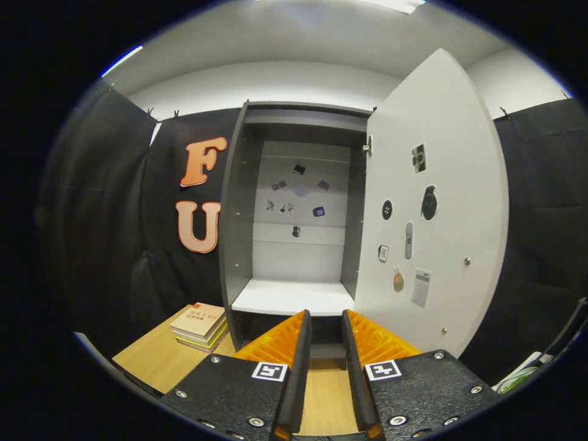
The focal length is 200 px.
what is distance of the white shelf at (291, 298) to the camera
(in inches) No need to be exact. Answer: 21in
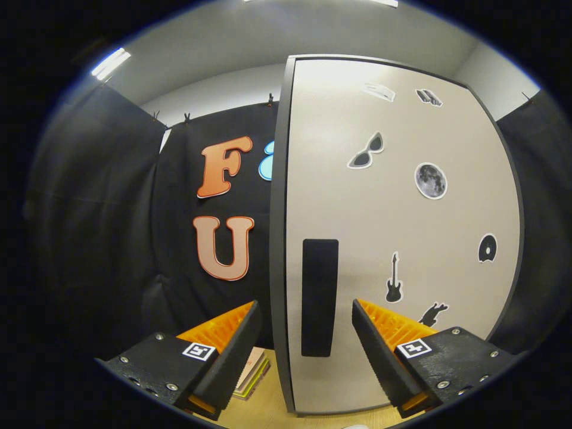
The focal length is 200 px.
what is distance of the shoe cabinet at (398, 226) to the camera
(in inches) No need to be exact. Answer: 6in
